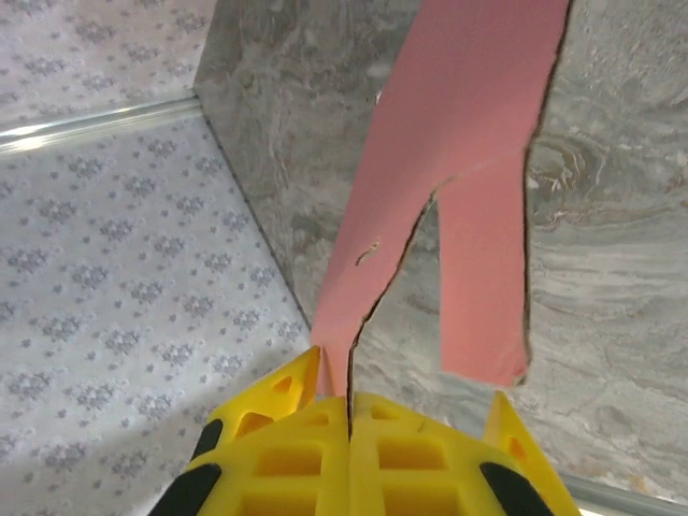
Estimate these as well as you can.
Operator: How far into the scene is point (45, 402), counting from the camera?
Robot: 60.5 cm
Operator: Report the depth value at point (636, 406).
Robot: 33.4 cm
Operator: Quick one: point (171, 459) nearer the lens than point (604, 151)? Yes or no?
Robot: No
